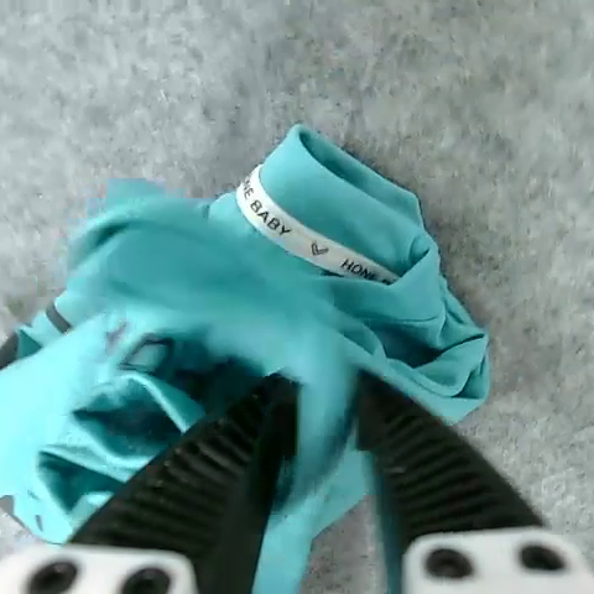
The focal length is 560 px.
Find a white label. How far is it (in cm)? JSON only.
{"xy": [321, 241], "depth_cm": 15.9}
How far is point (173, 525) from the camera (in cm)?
8.3
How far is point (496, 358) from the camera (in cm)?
19.7
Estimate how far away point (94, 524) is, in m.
0.08
